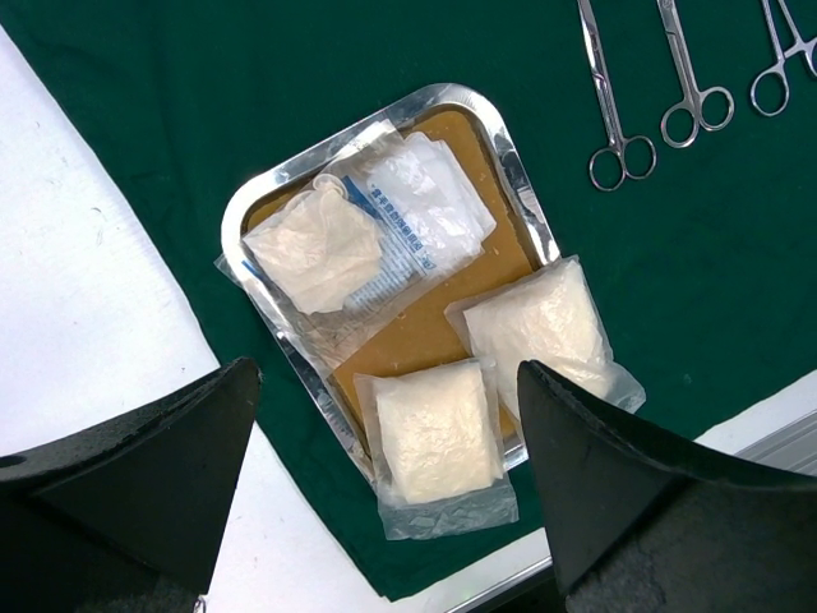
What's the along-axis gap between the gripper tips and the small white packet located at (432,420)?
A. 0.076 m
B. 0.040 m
A.
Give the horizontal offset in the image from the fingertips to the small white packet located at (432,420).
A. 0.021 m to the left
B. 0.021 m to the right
B.
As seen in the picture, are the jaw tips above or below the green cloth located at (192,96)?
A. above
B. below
B.
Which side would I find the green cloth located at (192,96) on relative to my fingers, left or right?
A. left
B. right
A.
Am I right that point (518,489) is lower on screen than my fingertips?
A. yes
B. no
A.
